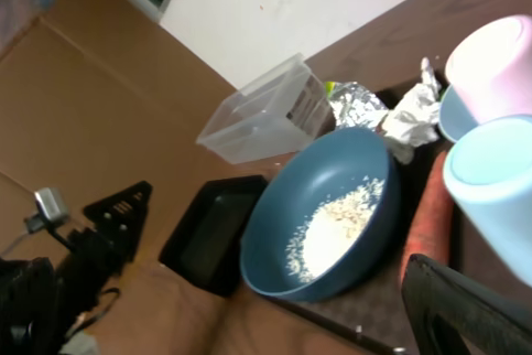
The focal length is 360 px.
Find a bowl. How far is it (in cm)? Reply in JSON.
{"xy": [348, 157], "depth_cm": 39.8}
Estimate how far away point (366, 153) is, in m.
0.376
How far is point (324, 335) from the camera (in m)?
0.312
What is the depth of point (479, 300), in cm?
6.7
